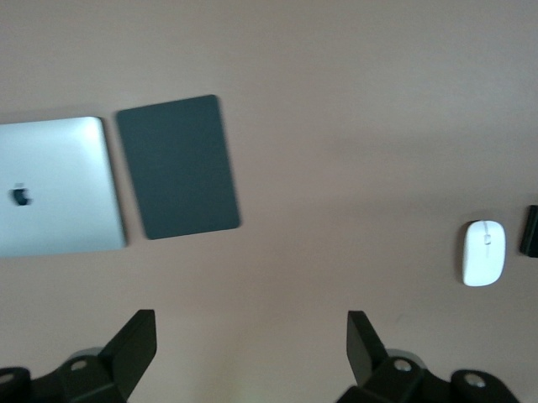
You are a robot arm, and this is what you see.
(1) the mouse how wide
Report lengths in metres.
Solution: 0.063
